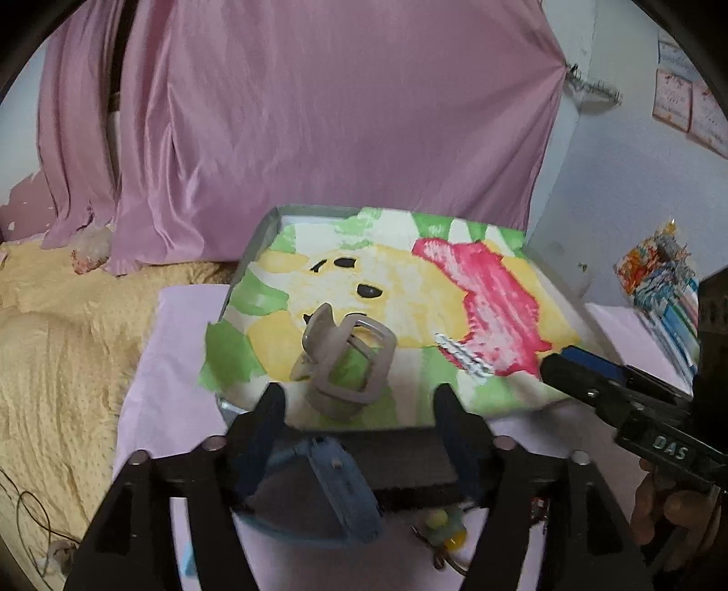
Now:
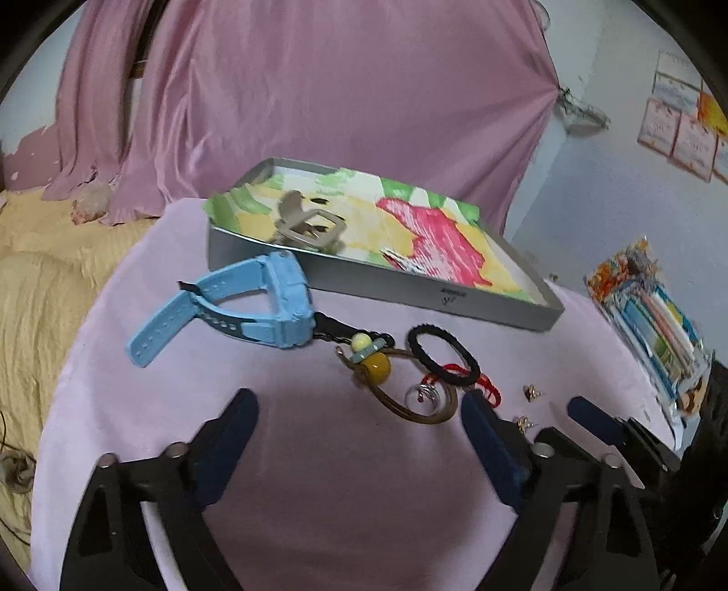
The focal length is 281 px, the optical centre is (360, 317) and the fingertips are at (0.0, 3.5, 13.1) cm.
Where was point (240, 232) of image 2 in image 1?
[259, 376]
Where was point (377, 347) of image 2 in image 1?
[457, 523]
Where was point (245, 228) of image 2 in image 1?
[262, 353]
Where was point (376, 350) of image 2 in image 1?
[456, 528]
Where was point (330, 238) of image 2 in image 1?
[382, 383]
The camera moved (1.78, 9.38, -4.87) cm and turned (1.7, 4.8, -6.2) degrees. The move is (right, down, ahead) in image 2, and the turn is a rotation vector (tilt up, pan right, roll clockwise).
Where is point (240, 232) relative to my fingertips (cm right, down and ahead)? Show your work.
In image 1: (259, 376)
Lens distortion: too large to triangulate
Depth ≈ 20.3 cm
Right of the camera ≈ -9.6 cm
Down from the camera ≈ -6.8 cm
Offset = (right, down, depth) - fingertips = (-9.6, -6.8, 20.3) - (0.0, 3.5, 13.1) = (-9.6, -10.3, 7.2) cm
Would the fingertips close on that exact spot? no
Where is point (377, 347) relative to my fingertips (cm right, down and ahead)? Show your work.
In image 1: (457, 523)
Lens distortion: too large to triangulate
Depth ≈ 15.5 cm
Right of the camera = (x - centre x) * depth / focal length = (377 - 360) * 15.5 / 281 = 0.9 cm
Down from the camera = (y - centre y) * depth / focal length = (347 - 317) * 15.5 / 281 = 1.7 cm
Offset = (right, down, depth) - fingertips = (0.9, 1.7, 15.5) - (0.0, 3.5, 13.1) = (0.9, -1.8, 2.4) cm
Would the fingertips close on that exact spot? no
